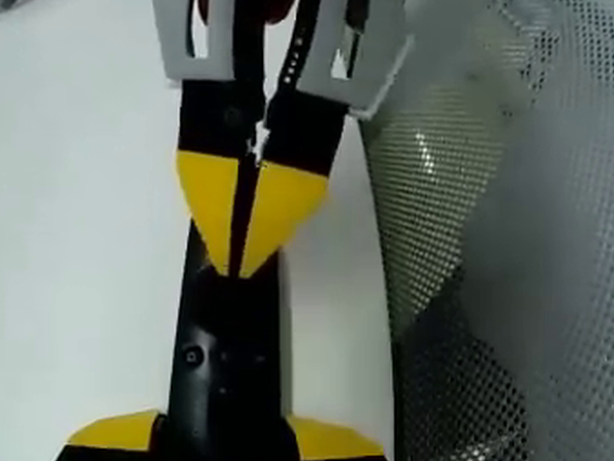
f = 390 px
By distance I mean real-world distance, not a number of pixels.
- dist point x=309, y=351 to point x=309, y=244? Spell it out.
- Two inches.
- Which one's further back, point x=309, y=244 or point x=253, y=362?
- Point x=309, y=244.
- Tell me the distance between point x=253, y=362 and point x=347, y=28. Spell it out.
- Five inches.
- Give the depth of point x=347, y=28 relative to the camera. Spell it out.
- Four inches.
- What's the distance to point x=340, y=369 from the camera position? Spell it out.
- Six inches.
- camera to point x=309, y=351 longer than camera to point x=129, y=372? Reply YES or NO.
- YES.
